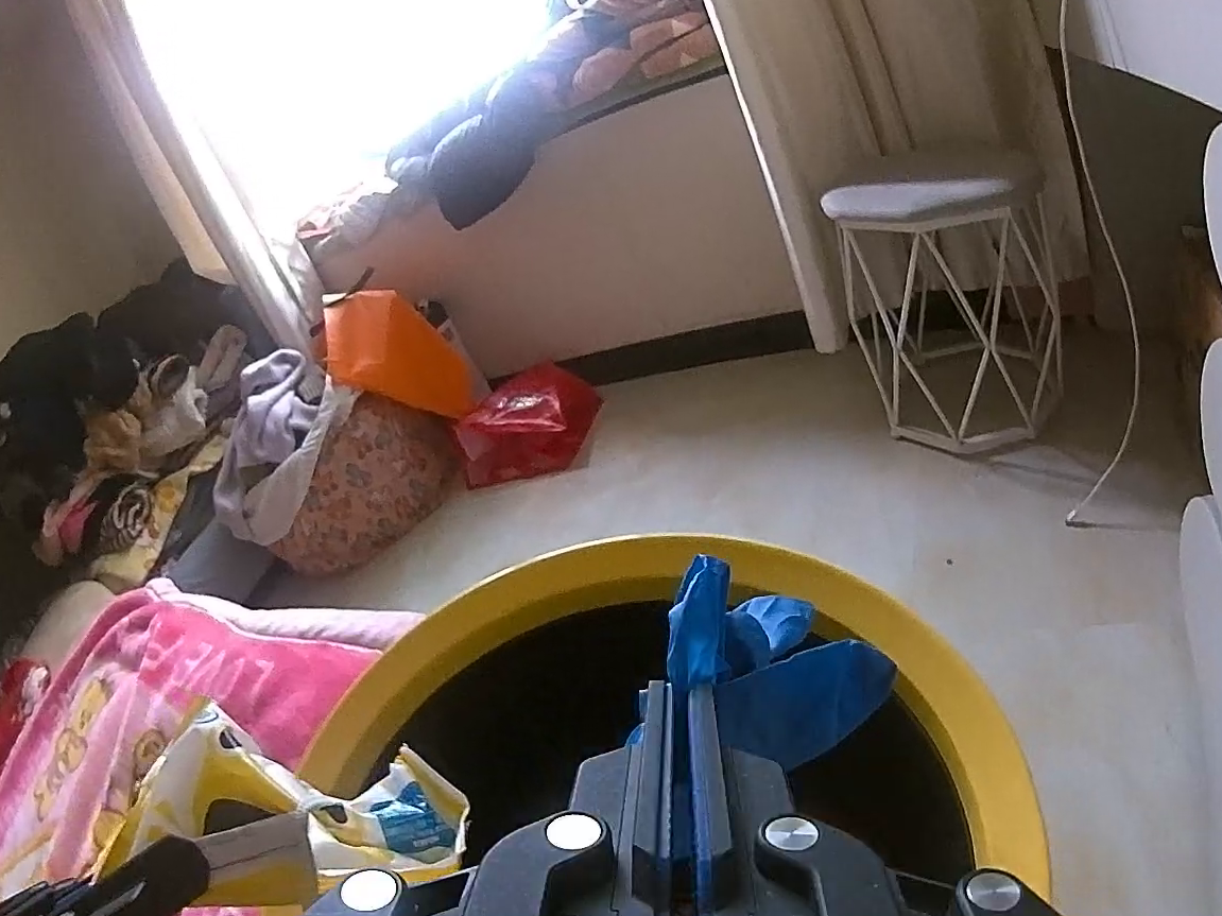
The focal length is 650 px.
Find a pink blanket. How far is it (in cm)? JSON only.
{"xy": [161, 647], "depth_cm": 46.0}
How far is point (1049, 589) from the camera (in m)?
0.76
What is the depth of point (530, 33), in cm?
111.3
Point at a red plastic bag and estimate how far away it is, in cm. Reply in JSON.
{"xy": [533, 421], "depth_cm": 146.4}
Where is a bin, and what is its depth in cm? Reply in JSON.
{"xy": [515, 680], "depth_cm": 27.4}
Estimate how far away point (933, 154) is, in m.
0.86
